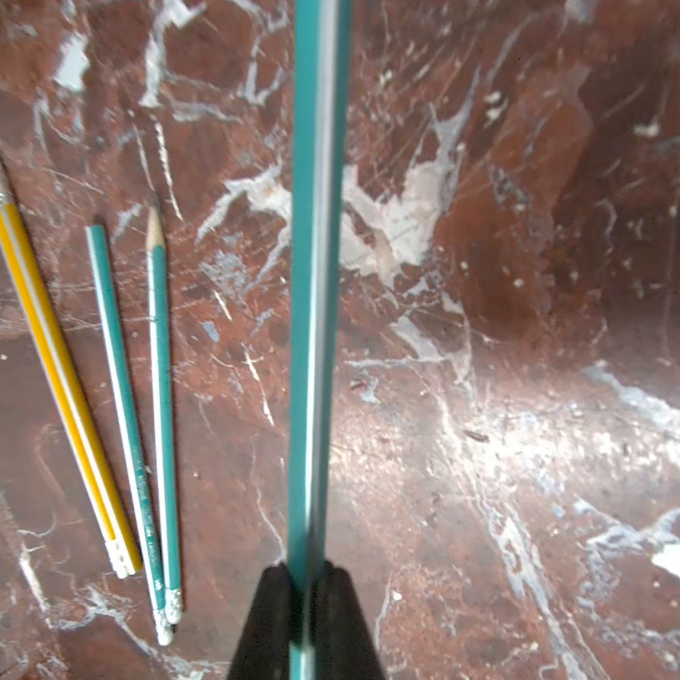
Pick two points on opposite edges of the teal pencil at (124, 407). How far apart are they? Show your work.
Physical span: about 19.4 cm
Opposite edges: (94, 225), (165, 644)
Span in the image = sqrt((165 - 94)^2 + (644 - 225)^2) = 425 px
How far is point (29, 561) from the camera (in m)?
0.283
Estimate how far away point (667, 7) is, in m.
0.104
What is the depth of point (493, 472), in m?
0.147
